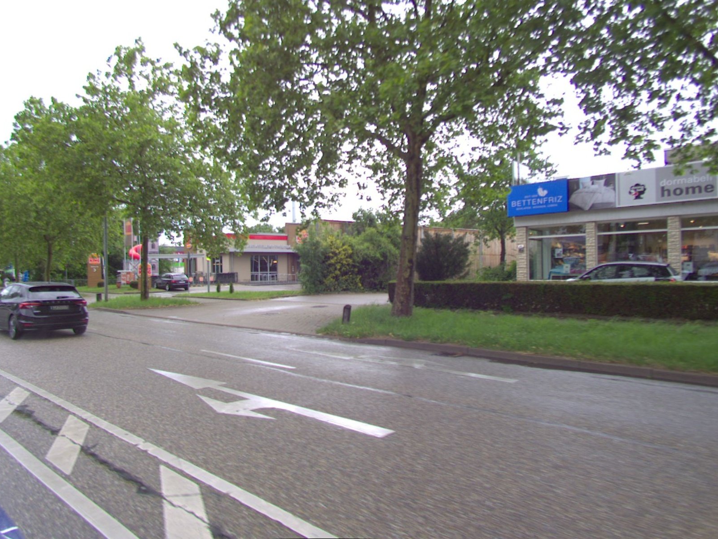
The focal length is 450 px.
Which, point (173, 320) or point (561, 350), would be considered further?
point (173, 320)

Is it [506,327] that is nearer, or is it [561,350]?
[561,350]

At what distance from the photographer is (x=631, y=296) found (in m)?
12.6

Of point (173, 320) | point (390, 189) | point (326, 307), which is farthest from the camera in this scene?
point (326, 307)

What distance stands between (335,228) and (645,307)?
21.5 m

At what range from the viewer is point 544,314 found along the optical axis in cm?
1411

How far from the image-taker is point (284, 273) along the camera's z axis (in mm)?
50637

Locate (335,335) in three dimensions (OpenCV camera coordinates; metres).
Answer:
(-0.62, 1.66, 11.49)

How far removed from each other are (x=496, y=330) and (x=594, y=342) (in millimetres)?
2027

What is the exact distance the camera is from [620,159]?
13.9 m

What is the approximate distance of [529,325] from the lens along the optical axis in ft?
33.4

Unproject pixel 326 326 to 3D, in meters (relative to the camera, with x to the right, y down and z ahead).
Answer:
(-0.99, 1.69, 13.59)

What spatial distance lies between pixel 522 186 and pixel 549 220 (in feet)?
6.71

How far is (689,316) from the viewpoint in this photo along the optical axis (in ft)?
39.2

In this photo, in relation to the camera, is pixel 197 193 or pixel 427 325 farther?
pixel 197 193

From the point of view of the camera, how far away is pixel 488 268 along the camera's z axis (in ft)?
91.8

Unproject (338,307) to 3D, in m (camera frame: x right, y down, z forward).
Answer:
(-0.93, 1.60, 19.76)

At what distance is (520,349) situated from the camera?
341 inches

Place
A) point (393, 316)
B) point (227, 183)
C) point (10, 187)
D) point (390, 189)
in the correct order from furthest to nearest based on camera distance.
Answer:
point (10, 187) → point (227, 183) → point (390, 189) → point (393, 316)

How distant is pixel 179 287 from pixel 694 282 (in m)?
33.7

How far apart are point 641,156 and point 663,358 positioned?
773 centimetres

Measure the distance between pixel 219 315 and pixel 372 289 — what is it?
46.3 feet

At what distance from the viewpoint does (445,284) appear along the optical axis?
52.6 feet
